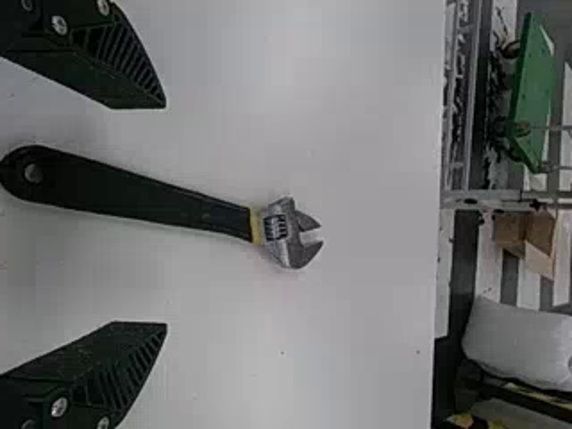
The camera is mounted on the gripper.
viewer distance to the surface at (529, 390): 2.11 m
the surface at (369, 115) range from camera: 0.34 m
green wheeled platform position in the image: (535, 95)
